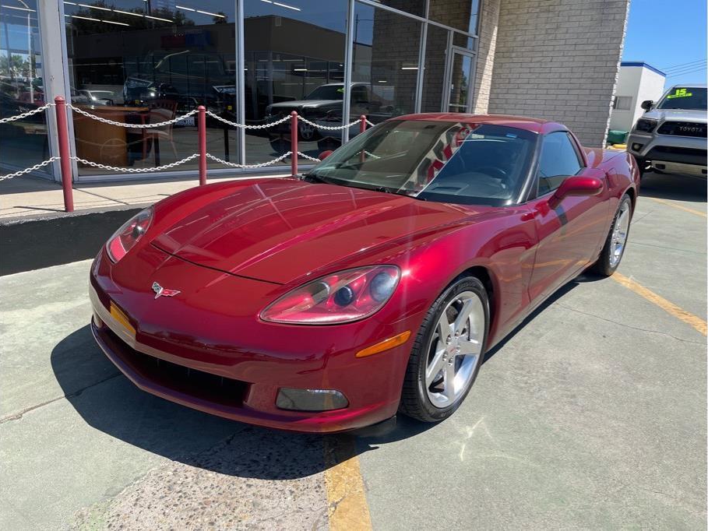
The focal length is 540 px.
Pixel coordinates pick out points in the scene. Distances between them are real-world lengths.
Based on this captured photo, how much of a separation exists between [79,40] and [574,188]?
6.01 m

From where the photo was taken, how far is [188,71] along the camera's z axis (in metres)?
7.75

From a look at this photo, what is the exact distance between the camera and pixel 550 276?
3.32 metres

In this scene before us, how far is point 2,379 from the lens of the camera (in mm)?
2751

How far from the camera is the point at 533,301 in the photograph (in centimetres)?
319

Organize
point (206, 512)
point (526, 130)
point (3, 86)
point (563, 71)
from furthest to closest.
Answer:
point (563, 71) > point (3, 86) > point (526, 130) > point (206, 512)

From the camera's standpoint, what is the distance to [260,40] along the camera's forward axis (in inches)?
326

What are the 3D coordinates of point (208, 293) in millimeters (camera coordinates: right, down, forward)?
(-578, 110, 2136)

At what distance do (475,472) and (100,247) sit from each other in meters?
3.96

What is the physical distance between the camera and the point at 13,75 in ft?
20.7

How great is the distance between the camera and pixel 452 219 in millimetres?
2608

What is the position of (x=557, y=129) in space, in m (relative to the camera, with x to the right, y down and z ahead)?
(1.47, -0.98, 3.89)

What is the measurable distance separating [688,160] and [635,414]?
893 cm

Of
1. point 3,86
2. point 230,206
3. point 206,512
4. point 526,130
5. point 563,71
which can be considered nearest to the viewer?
point 206,512

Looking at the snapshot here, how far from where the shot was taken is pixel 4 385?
2.70m

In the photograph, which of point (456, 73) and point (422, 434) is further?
point (456, 73)

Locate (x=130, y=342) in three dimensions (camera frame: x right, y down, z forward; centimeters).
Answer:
(-92, 32, 223)

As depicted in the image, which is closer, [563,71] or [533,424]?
[533,424]

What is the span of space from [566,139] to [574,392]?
6.75 ft

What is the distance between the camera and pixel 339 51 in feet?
31.9

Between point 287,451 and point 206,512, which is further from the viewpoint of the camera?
point 287,451

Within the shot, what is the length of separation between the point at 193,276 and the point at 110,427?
807mm

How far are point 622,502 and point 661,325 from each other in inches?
87.5
